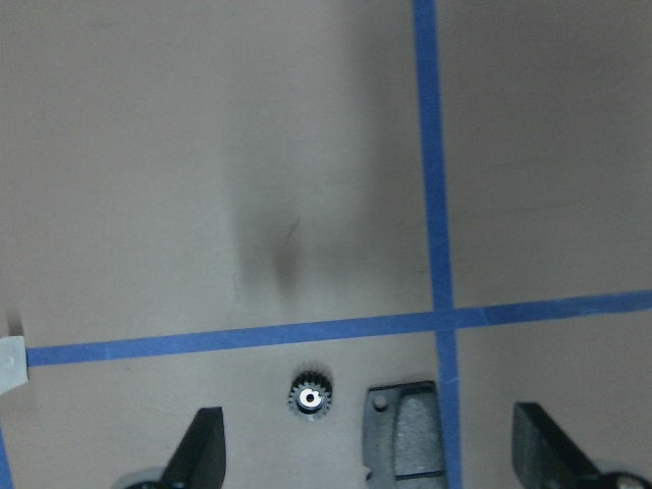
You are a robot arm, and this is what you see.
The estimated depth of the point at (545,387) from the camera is 23.8 cm.
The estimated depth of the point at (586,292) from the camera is 22.8 cm.
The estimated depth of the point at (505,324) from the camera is 23.2 cm.
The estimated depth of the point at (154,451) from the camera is 25.1 cm.
